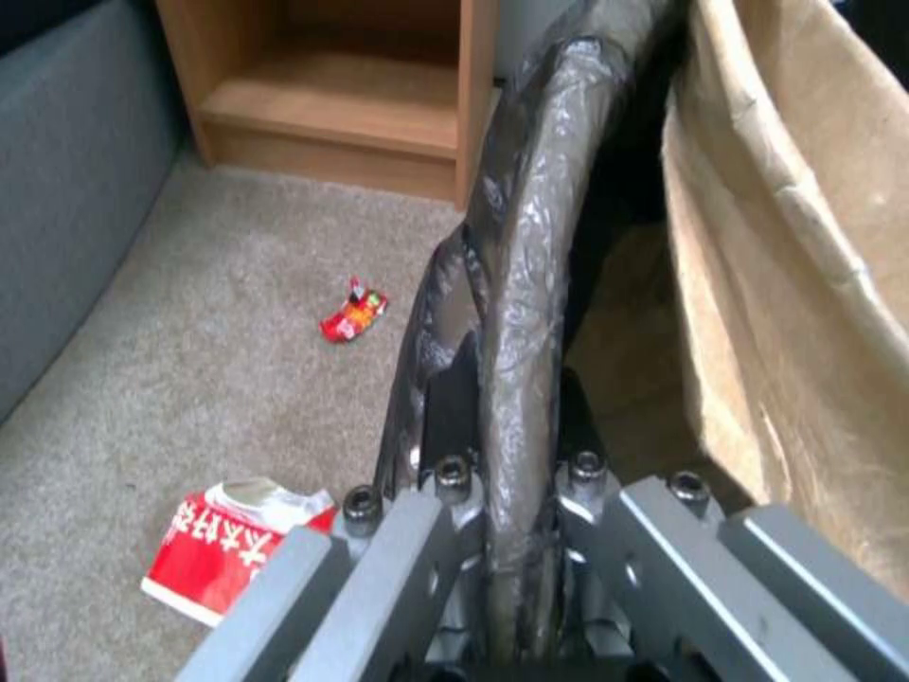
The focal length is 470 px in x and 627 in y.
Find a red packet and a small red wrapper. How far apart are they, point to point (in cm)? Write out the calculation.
Red packet: pixel (233, 549), depth ≈ 37.0 cm
Small red wrapper: pixel (354, 316), depth ≈ 52.6 cm
Difference in the image plane ≈ 15.9 cm
Depth difference = 52.6 - 37.0 = 15.6 cm
Straight-line distance = sqrt(difference in the image plane^2 + depth difference^2) = sqrt(15.9^2 + 15.6^2) = 22.3 cm
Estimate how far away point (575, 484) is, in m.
0.102
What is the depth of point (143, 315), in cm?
51.5
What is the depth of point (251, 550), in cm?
36.8
